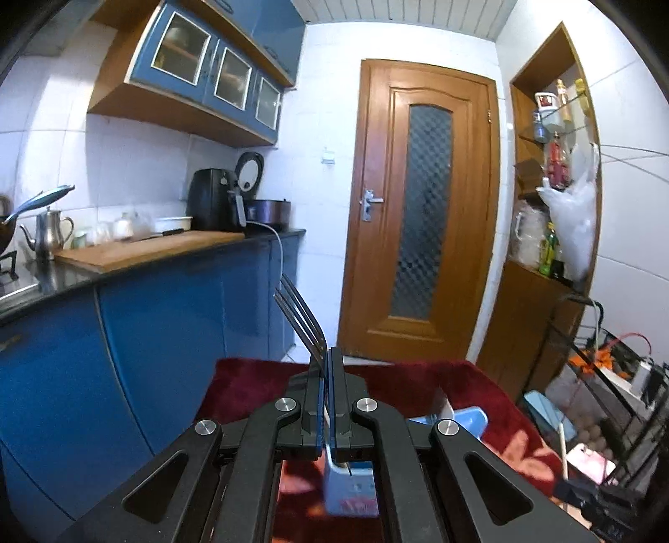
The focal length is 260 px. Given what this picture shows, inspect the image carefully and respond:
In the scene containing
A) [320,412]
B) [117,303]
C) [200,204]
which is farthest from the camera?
[200,204]

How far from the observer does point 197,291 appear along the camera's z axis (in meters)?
0.71

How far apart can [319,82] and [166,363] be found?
5.502 ft

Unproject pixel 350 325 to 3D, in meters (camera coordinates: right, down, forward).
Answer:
(0.130, 0.246, 1.584)

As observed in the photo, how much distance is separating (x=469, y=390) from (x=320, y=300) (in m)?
1.23

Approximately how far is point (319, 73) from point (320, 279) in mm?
1357

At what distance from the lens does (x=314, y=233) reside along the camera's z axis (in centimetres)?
151.9

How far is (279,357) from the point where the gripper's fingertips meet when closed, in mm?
1442

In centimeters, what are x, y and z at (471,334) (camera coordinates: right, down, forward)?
(89.4, 30.8, 143.4)

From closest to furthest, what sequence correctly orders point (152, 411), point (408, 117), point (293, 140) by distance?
point (152, 411), point (408, 117), point (293, 140)

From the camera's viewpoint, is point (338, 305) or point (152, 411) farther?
point (338, 305)

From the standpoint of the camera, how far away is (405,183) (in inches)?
51.49

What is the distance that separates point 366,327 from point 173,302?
1.18 m

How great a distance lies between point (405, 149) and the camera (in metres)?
1.25

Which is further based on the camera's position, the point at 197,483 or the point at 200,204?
the point at 200,204

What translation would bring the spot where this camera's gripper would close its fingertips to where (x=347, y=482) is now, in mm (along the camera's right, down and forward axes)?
(17, 145, 56)

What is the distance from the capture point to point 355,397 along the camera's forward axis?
0.09 metres

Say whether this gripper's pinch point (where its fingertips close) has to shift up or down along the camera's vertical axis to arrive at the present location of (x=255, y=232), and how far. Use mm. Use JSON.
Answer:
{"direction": "up", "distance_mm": 272}

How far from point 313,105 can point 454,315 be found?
5.085 ft

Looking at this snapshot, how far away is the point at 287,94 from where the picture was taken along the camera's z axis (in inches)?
51.43

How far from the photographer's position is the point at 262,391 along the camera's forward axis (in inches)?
16.59

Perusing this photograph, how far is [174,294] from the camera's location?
608mm

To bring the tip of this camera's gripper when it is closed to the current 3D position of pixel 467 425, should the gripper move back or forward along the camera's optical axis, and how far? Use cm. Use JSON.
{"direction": "forward", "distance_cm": 12.9}

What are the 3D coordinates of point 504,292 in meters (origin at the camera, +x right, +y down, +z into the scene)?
(0.921, 0.033, 1.136)

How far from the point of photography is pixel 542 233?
2.947 ft

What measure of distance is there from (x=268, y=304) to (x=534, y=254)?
1335 mm

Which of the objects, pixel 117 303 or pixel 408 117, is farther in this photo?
pixel 408 117
